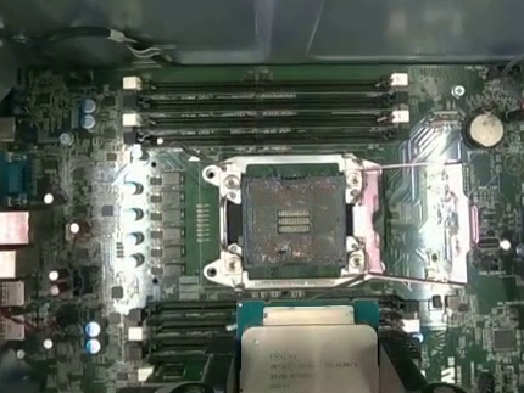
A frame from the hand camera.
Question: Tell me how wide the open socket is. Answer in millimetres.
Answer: About 86 mm.

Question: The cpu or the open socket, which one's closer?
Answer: The cpu.

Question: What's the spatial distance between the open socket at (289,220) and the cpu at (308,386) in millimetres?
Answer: About 131 mm.

